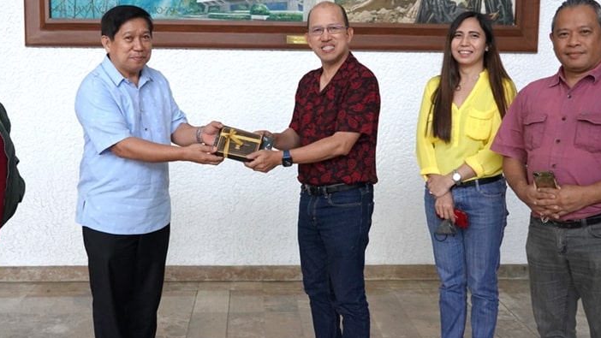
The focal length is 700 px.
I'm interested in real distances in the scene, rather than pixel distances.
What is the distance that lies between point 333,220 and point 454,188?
505mm

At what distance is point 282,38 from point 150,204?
192cm

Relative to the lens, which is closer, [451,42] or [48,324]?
[451,42]

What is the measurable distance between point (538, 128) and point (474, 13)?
635 mm

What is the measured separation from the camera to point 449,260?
9.38 ft

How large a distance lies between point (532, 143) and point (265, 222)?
2.36 metres

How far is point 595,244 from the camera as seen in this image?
2336mm

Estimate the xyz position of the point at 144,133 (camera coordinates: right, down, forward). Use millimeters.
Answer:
(-634, -143, 2831)

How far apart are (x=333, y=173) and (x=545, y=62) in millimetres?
2508

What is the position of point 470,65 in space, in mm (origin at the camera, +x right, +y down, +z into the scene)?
(666, -406, 2809)

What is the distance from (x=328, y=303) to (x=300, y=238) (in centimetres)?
30

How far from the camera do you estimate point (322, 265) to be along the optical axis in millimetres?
2868

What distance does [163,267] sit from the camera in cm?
298

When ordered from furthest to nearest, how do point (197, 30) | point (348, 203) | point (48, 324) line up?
1. point (197, 30)
2. point (48, 324)
3. point (348, 203)

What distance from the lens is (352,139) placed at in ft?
8.64

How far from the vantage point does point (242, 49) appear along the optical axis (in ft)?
14.4

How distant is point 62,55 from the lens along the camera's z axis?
170 inches

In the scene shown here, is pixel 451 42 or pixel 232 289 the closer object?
pixel 451 42

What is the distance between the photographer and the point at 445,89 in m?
2.80

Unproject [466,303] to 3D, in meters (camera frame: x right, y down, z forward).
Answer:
(0.67, 0.54, 2.86)

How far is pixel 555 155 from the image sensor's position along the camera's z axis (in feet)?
7.87

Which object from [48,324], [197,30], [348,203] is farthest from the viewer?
[197,30]

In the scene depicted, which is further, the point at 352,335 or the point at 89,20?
the point at 89,20
